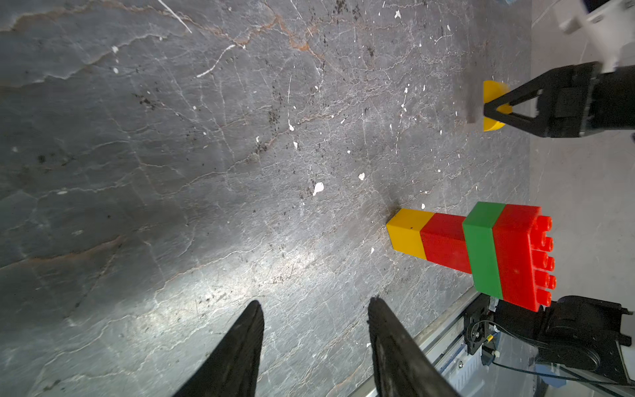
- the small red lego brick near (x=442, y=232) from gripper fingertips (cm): 14.6
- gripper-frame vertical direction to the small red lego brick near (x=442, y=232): down
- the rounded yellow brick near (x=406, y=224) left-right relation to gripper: right
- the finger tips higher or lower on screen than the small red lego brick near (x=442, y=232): lower
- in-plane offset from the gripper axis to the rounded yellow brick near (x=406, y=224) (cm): right 9.0, then down 4.1
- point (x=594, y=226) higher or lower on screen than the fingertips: higher
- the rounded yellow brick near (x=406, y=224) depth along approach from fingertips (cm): 12.1
